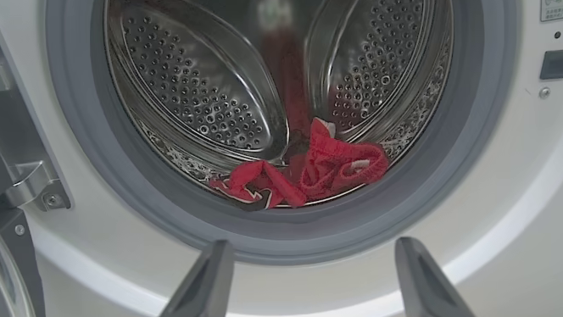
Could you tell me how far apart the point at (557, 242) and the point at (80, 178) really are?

0.383 m or so.

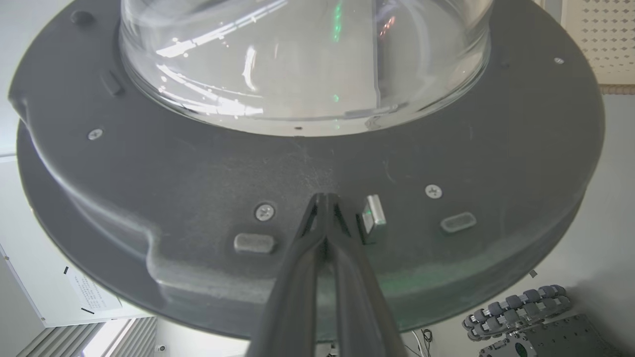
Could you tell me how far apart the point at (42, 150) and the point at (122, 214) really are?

0.063 m or so.

